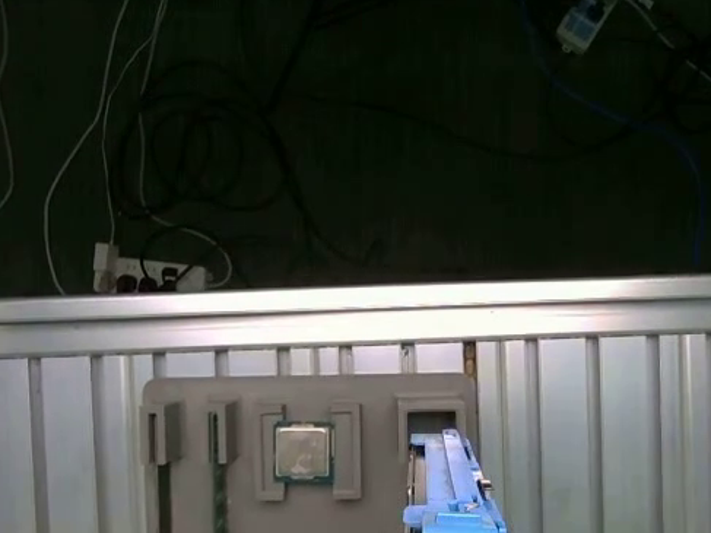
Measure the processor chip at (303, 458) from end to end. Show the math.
Actual span ≈ 3.5 cm
Edges: (303, 424), (303, 481)
Span in pixels = 481 − 424 = 57 px
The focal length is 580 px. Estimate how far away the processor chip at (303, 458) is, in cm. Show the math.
Depth = focal length × actual span / span in pixels = 580 × 3.5 / 57 = 35.6 cm
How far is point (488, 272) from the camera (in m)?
1.222
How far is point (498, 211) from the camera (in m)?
1.220
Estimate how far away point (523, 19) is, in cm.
120.8
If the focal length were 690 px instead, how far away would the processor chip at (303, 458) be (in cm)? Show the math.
Depth = focal length × actual span / span in pixels = 690 × 3.5 / 57 = 42.4 cm
